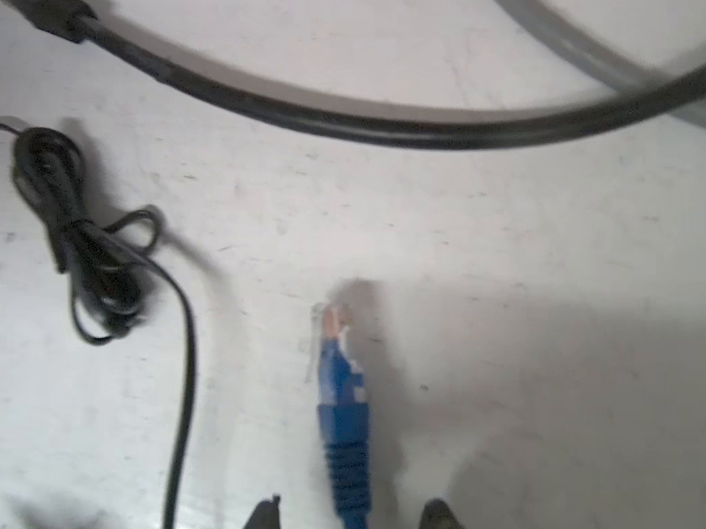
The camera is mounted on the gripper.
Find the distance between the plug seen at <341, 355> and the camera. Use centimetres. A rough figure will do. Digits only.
11
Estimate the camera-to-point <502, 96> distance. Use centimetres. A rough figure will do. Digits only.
11
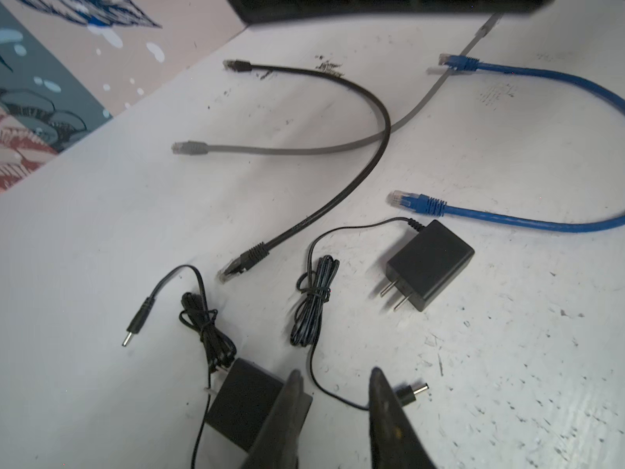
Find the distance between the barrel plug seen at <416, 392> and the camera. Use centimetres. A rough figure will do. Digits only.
16
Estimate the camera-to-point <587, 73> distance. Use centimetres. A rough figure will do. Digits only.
25
